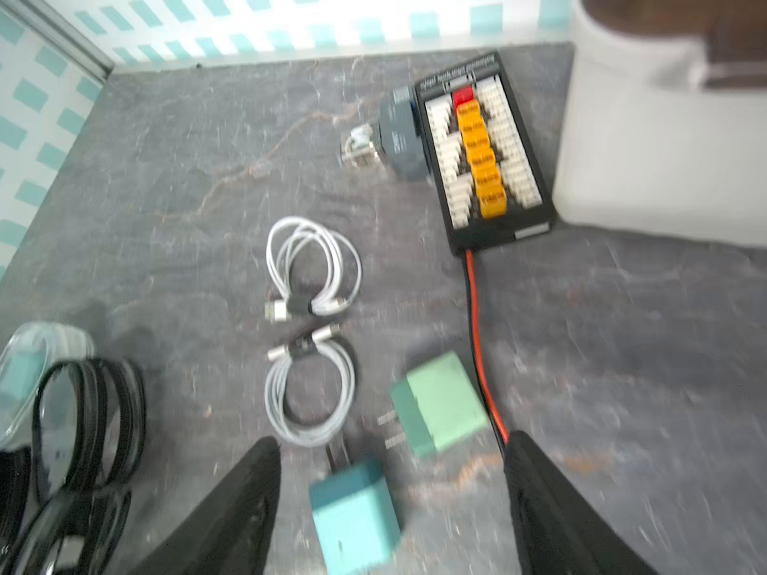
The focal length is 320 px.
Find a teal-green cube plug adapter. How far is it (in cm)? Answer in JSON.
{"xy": [355, 522], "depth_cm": 17.6}
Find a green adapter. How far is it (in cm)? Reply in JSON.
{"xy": [435, 400], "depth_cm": 18.1}
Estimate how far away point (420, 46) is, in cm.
32.9
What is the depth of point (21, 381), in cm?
28.2
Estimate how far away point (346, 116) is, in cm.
30.1
